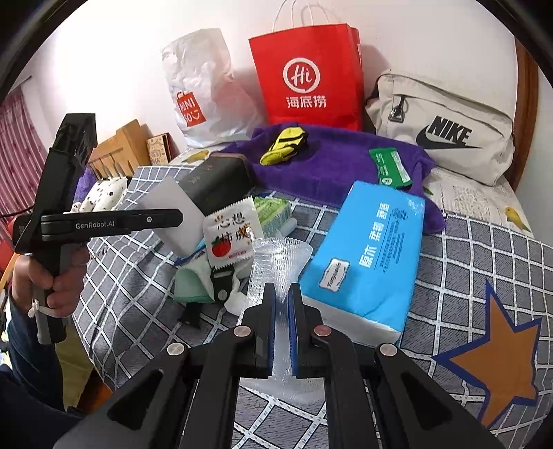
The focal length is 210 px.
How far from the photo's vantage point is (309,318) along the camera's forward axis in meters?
0.087

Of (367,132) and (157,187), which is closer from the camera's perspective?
(157,187)

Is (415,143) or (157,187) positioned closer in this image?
(157,187)

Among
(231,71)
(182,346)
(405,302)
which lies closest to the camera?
(182,346)

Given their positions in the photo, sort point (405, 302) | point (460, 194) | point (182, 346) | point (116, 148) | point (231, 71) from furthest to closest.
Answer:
1. point (116, 148)
2. point (231, 71)
3. point (460, 194)
4. point (405, 302)
5. point (182, 346)

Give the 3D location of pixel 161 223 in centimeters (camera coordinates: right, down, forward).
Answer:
(-11.4, -1.1, 18.0)

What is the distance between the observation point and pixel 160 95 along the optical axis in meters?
0.634

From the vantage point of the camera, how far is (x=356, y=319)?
0.435 ft

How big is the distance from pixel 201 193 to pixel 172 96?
1.316 feet

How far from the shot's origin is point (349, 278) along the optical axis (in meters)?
0.148

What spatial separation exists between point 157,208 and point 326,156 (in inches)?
12.20

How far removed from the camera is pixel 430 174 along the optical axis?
30.5cm

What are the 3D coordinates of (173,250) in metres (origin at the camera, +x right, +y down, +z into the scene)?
(-0.119, 0.017, 0.215)

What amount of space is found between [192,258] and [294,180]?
173 millimetres

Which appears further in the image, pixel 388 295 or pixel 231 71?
pixel 231 71

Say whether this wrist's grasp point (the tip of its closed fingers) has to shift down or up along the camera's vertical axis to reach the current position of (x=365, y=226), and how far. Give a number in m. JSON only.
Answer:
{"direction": "up", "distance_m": 0.044}

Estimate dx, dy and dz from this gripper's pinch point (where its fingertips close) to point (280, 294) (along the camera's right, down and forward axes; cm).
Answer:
(-0.1, 0.1, 0.3)

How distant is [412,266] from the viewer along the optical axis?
0.469ft

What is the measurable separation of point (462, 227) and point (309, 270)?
0.755ft

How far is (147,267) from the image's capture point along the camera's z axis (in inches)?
10.43

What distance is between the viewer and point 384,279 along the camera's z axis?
141 mm

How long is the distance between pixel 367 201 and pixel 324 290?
10.7cm

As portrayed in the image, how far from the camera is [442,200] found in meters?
0.266

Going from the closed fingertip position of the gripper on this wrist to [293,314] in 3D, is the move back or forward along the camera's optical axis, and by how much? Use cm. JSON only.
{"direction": "back", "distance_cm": 4.1}

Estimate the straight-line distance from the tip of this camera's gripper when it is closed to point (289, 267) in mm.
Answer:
22

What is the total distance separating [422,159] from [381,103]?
0.171 m

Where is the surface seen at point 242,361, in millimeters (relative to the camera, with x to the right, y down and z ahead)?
(-14, 44, 64)
